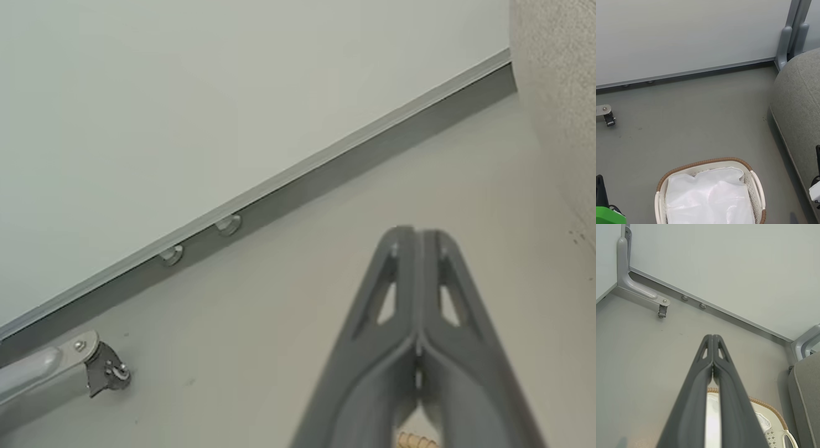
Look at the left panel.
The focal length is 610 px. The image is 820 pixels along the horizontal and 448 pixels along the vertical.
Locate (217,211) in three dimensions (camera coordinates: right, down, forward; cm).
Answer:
(-10.2, -1.7, 82.5)

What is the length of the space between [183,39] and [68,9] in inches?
4.42

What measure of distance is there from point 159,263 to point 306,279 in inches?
10.93

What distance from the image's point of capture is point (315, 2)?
649 mm

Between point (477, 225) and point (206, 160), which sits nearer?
point (477, 225)

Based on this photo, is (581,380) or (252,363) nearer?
(581,380)

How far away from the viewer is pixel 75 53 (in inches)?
26.57

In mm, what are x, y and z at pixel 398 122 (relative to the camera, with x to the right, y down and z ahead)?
(125, -126, 744)

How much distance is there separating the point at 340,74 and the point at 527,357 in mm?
378

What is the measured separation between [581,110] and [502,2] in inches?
15.96

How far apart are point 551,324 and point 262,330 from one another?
34.8cm

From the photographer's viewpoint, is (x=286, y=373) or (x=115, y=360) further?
(x=115, y=360)

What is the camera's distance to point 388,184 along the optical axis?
0.771 meters

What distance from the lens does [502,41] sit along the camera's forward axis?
67.9 centimetres

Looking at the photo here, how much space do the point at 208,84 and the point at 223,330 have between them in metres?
0.297

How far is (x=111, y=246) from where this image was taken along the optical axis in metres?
0.848

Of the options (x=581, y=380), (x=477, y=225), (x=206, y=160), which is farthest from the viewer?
(x=206, y=160)

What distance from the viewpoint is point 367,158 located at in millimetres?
793

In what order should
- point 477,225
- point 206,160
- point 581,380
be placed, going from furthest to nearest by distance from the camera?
1. point 206,160
2. point 477,225
3. point 581,380

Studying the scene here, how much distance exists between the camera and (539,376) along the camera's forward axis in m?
0.496

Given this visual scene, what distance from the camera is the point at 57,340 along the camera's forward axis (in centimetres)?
96.1

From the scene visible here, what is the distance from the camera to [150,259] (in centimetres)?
92.2

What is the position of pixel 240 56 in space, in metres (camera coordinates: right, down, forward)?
(-0.062, -0.186, 0.687)
